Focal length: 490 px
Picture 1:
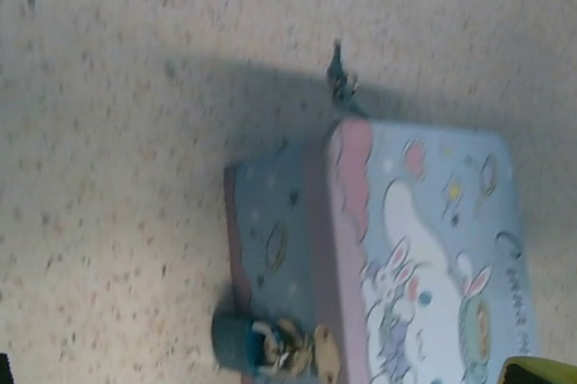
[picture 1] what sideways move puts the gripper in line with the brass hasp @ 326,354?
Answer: Right by 28 mm.
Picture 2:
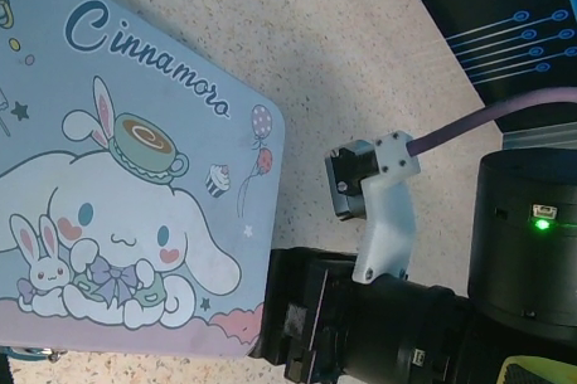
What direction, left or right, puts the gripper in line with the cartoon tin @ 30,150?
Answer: Left.
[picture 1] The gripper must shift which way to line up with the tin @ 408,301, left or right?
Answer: Right.
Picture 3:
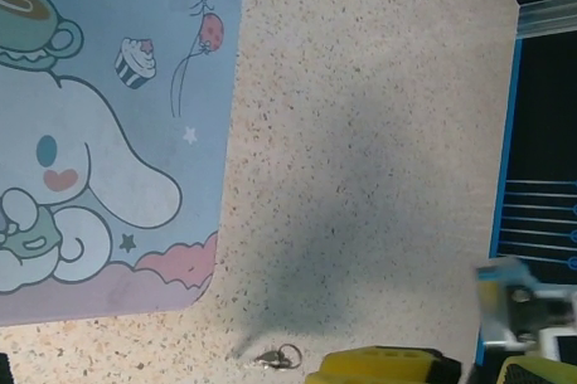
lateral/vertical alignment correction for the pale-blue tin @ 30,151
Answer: Left by 57 mm, up by 27 mm.
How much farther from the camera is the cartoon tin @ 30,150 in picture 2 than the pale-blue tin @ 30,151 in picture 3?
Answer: 34 mm.
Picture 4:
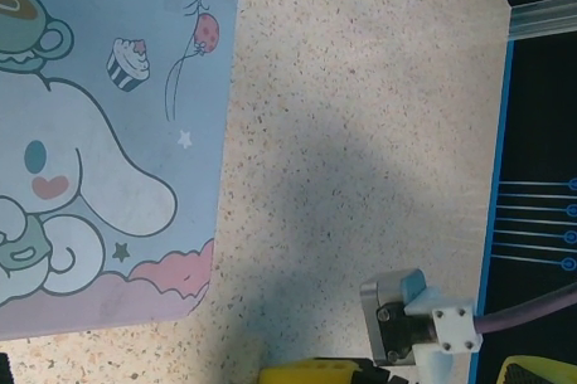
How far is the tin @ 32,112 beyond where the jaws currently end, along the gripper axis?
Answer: 50 mm.
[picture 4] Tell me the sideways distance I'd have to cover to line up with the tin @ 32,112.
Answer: Left by 55 mm.
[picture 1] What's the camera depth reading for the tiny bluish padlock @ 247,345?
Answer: 205 mm.
